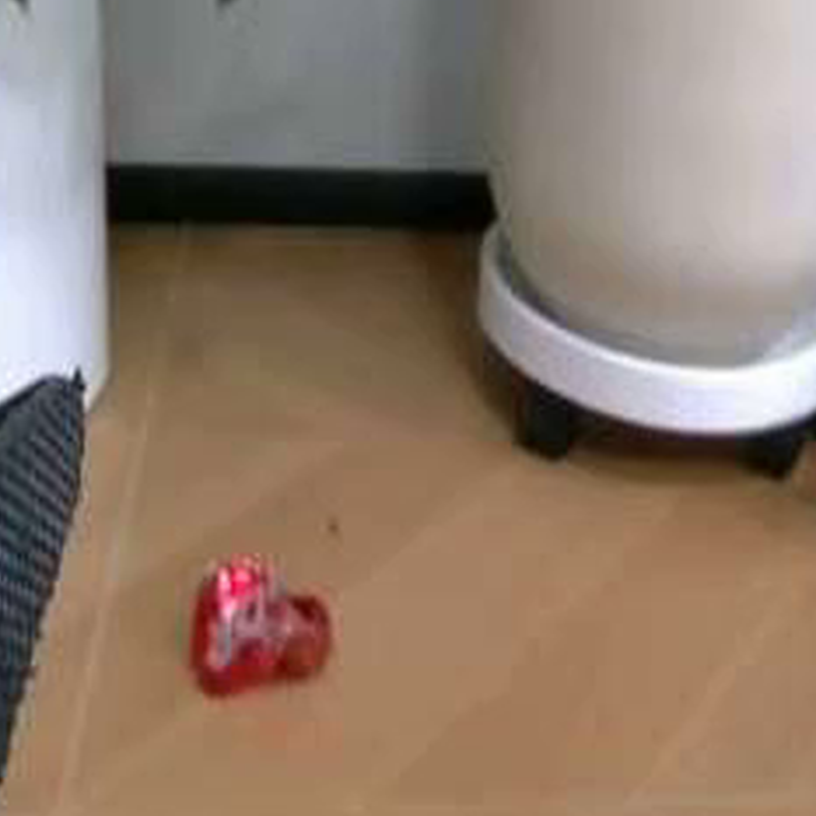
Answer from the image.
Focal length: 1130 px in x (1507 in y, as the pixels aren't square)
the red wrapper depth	86.6 centimetres.
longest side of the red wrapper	11.0 centimetres.
